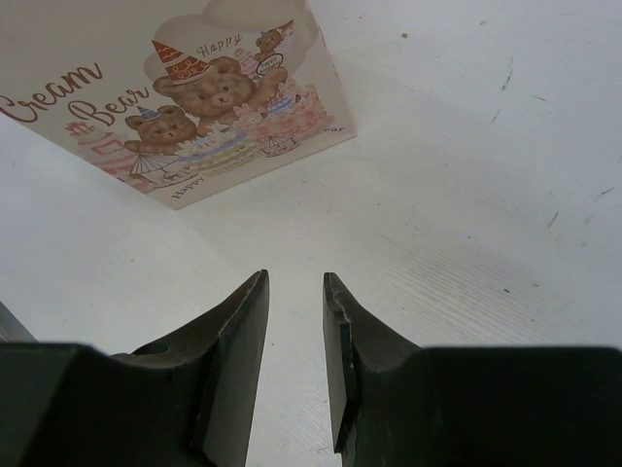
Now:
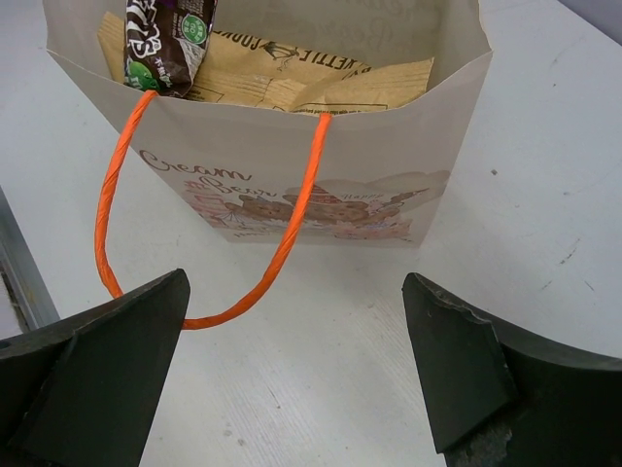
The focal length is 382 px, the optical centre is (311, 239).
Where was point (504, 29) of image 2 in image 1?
out of view
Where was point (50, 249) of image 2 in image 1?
[14, 288]
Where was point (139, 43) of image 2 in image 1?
out of view
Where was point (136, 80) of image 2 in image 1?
out of view
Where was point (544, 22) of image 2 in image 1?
out of view
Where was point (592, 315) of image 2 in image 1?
[553, 124]
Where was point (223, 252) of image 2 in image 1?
[172, 221]
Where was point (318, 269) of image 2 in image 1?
[266, 197]
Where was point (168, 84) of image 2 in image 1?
out of view
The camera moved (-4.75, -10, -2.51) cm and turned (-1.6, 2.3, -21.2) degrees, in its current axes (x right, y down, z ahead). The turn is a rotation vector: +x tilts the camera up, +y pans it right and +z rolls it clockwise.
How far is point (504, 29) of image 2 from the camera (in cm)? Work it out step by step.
Same point in image 1: out of view, so can't triangulate
Depth ≈ 46.3 cm
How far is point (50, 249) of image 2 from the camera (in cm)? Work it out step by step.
Same point in image 1: (14, 288)
Lens distortion: small
Corrected for the turn = (14, 288) rotated by (1.6, -2.3, 21.2) degrees = (-7, 162)
Disparity in y = 162 − 249 = -87 px
Pixels from centre = 162 − 239 = -77 px
Depth = (focal length × move down − pixels from centre × move ahead) / disparity = (382 × (-10) − (-77) × (-2.51)) / (-87) = (-3820 − 193.27) / (-87) = -4013.27 / (-87) = 46.1 cm
